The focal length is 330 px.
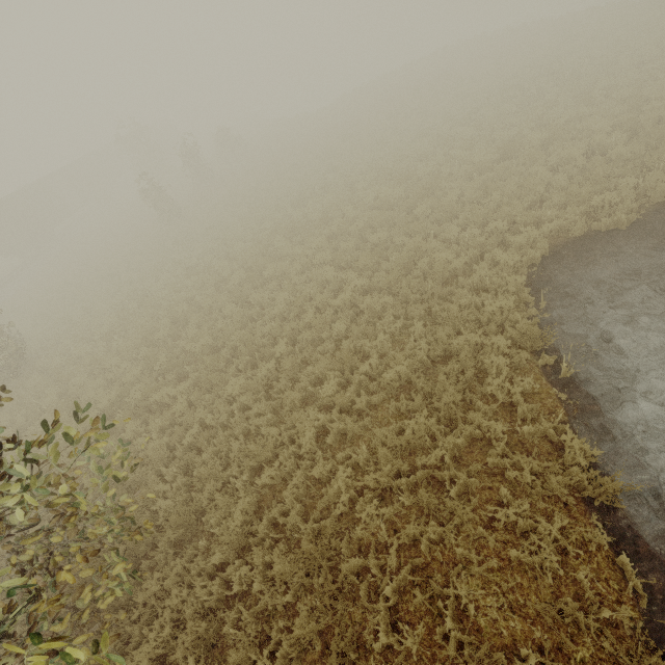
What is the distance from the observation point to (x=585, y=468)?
468 cm

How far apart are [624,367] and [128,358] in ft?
46.2

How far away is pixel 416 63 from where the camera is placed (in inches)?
1324

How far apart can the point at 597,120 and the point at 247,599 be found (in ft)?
56.3

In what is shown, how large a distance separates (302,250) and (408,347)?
698cm

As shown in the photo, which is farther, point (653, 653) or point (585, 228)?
point (585, 228)

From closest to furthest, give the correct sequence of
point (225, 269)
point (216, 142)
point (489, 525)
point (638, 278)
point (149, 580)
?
point (489, 525)
point (149, 580)
point (638, 278)
point (225, 269)
point (216, 142)

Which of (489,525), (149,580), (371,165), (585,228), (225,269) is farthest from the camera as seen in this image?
(371,165)

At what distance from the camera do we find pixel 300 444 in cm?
689

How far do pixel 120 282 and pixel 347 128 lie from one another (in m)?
19.1

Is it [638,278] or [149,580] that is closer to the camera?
[149,580]

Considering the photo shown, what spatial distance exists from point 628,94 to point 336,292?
13.1 metres

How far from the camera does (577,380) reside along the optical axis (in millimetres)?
5992

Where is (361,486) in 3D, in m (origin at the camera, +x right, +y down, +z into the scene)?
(0.51, 2.78, 5.99)

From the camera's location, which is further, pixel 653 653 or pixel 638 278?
pixel 638 278

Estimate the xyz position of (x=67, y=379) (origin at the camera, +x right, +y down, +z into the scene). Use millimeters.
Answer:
(-9812, 1747, 12289)

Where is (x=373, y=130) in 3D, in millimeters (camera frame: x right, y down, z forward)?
(2729, -13438, 22109)

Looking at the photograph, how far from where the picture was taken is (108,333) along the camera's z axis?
13.4 m

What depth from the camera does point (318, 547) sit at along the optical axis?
16.5 ft

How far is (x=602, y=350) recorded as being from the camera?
247 inches

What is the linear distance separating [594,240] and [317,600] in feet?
32.1

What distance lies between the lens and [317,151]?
2261 centimetres
